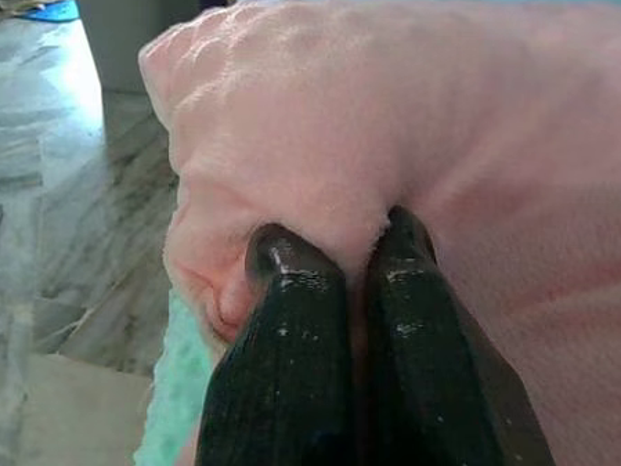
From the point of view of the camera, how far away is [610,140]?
131 millimetres

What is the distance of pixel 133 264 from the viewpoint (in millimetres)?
1008

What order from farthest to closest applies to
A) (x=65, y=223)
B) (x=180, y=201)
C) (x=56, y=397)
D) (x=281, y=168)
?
(x=65, y=223), (x=56, y=397), (x=180, y=201), (x=281, y=168)

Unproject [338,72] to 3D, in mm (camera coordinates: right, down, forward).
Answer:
(5, -31, 108)

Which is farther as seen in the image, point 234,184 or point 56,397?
point 56,397

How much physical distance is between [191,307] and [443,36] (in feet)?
0.290

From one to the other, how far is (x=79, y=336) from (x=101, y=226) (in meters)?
0.300

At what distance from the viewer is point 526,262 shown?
11.2 cm

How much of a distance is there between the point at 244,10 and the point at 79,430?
72.7cm

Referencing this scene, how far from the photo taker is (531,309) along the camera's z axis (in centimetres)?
10.6

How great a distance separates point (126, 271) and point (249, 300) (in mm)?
942

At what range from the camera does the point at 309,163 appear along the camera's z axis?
0.310 ft

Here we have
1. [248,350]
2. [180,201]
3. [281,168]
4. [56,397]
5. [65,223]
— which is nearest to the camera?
[248,350]

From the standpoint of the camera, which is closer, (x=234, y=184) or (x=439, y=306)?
(x=439, y=306)

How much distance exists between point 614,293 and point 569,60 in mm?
77

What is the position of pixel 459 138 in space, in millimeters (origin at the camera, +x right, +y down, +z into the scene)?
(31, -20, 116)

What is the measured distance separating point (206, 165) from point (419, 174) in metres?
0.041

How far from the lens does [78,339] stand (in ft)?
2.851

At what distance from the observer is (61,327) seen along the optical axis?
2.911 ft

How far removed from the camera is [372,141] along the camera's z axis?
0.098 metres

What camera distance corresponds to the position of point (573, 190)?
120 millimetres

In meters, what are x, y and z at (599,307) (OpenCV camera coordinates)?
(0.053, 0.014, 0.104)

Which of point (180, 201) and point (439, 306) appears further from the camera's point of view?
point (180, 201)
